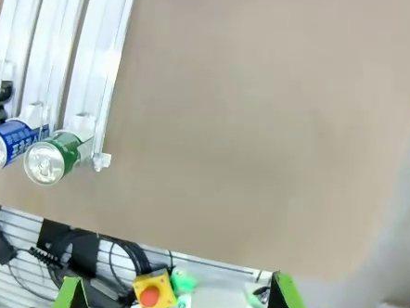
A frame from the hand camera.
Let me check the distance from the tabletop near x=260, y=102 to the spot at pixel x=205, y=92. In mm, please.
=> ~81 millimetres
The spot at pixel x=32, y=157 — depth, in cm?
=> 35.0 centimetres.
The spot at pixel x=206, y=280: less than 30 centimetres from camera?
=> No.
